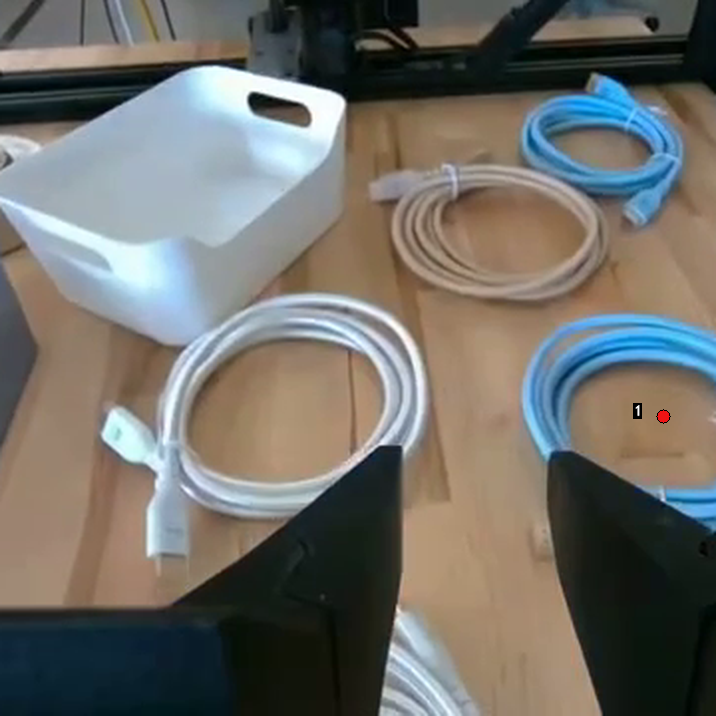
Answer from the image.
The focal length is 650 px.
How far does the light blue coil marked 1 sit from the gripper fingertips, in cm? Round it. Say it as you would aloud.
twenty-six centimetres

